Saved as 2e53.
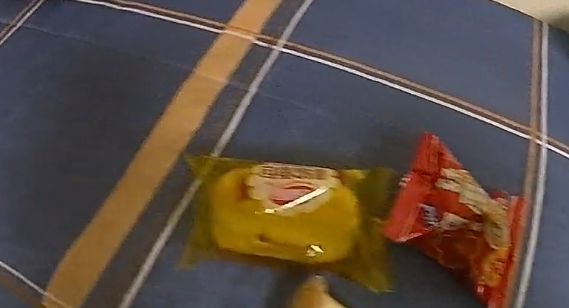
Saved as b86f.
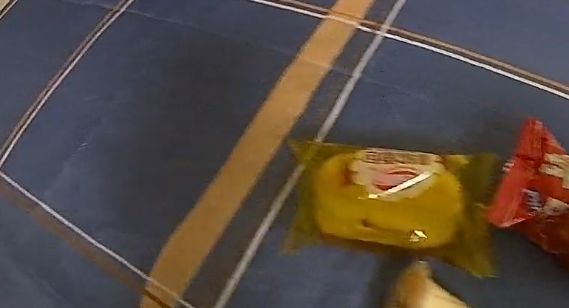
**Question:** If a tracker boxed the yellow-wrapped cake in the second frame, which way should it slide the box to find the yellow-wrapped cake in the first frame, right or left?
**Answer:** left

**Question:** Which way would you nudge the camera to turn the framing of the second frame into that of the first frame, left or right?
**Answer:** right

